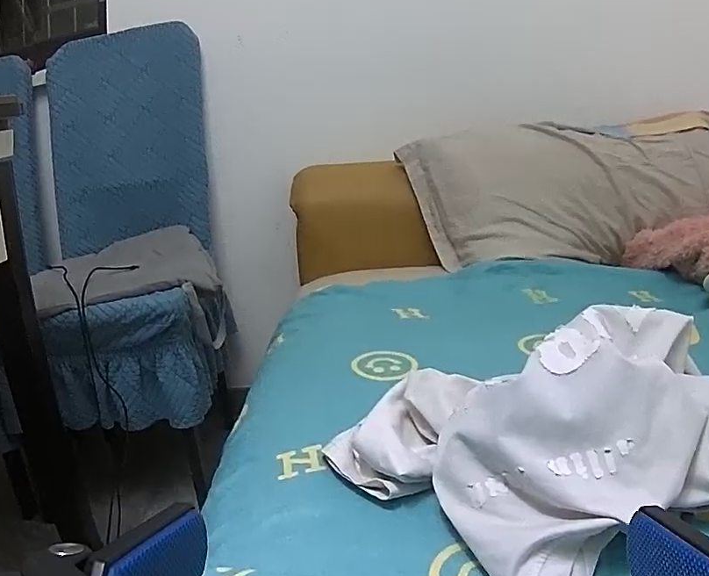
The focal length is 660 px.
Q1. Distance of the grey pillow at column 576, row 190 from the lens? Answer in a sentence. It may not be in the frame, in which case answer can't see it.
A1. The grey pillow at column 576, row 190 sits about 1128 millimeters away.

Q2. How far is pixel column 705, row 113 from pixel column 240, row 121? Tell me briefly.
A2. Approximately 1009 millimeters.

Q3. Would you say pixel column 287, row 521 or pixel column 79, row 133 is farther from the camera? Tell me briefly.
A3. Pixel column 79, row 133, by depth.

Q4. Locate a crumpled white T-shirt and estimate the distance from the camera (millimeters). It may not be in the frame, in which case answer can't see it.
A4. column 567, row 445, 392 millimeters

